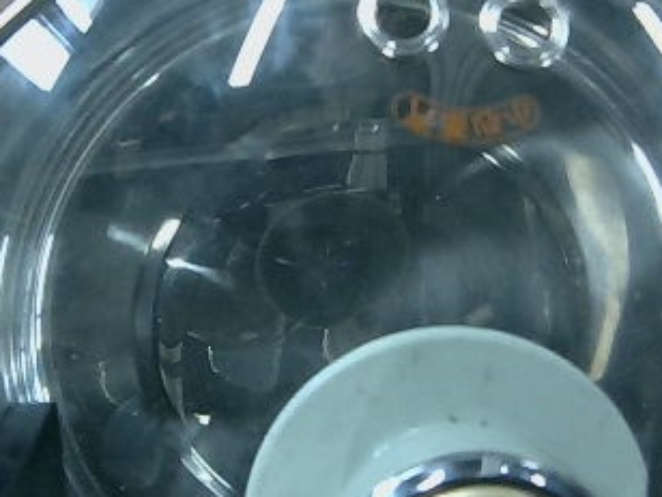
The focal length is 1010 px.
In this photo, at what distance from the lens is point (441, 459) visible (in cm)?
14.3

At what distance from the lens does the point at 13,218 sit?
201mm

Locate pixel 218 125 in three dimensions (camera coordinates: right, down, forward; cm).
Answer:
(-2.3, -2.5, 20.6)

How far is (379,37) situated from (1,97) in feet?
0.246

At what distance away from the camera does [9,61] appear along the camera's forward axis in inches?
7.22

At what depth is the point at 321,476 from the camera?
157 millimetres

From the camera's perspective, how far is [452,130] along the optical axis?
0.695ft

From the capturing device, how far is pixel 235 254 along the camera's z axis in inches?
8.54

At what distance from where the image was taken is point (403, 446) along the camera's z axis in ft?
0.494

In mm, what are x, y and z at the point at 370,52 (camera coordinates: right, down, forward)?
(8, -40, 203)

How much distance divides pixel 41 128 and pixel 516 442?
4.28 inches

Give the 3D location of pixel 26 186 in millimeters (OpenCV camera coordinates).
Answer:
(-61, -13, 200)

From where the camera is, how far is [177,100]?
0.202 metres

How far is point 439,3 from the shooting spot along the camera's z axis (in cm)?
20.0
